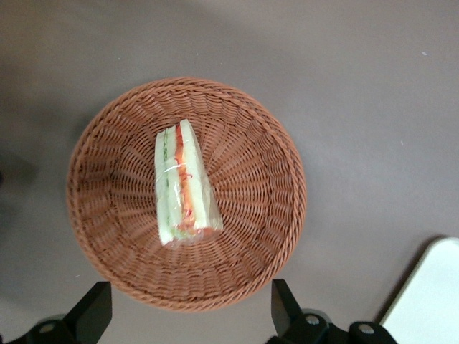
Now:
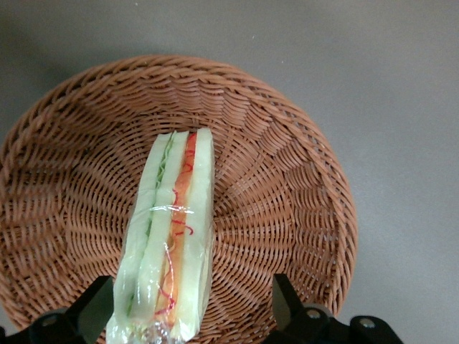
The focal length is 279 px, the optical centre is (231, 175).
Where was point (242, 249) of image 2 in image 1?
[234, 192]
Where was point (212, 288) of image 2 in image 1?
[224, 225]
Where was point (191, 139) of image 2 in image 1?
[177, 129]
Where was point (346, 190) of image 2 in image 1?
[281, 128]
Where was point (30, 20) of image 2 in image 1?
[59, 91]
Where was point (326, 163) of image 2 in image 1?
[263, 115]
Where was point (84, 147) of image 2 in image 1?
[114, 158]
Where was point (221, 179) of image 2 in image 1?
[205, 149]
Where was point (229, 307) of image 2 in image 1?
[240, 236]
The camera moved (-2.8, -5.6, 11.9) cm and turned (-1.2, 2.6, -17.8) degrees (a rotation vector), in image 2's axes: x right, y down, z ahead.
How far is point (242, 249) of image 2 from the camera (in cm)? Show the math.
Same point in image 1: (234, 192)
Lens distortion: small
Corrected for the turn = (234, 192) rotated by (1.2, -2.6, 17.8) degrees = (217, 184)
Shift in y = 184 - 249 = -65 px
Pixels from centre = 184 - 175 = 9 px
Depth = (focal length × move down - pixels from centre × move ahead) / shift = (279 × (-5.6) - 9 × 11.9) / (-65) = (-1562.4 - 107.1) / (-65) = -1669.5 / (-65) = 25.7 cm
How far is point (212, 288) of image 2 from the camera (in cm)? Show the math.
Same point in image 1: (224, 225)
Lens distortion: small
Corrected for the turn = (224, 225) rotated by (1.2, -2.6, 17.8) degrees = (197, 213)
Shift in y = 213 - 288 = -75 px
Pixels from centre = 213 - 175 = 38 px
Depth = (focal length × move down - pixels from centre × move ahead) / shift = (279 × (-5.6) - 38 × 11.9) / (-75) = (-1562.4 - 452.2) / (-75) = -2014.6 / (-75) = 26.9 cm
